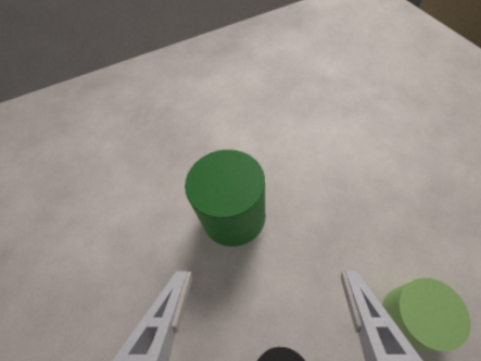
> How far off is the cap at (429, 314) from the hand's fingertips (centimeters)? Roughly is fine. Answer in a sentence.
The cap at (429, 314) is located 10 cm from the end effector's fingertips.
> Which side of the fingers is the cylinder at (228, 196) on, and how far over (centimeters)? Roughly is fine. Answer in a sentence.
The horizontal offset in the image from the tool tip to the cylinder at (228, 196) is 2 cm left.
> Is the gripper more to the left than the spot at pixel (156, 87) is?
No
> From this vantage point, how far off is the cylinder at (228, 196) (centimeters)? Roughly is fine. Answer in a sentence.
From the lens, the cylinder at (228, 196) is about 16 cm away.
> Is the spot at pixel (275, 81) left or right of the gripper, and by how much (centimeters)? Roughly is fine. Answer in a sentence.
The off-center distance of the spot at pixel (275, 81) from the gripper centerline is 1 cm right.
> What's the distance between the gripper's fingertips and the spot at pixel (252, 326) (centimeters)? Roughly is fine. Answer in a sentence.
The Euclidean distance from the gripper fingertips to the spot at pixel (252, 326) is 8 cm.
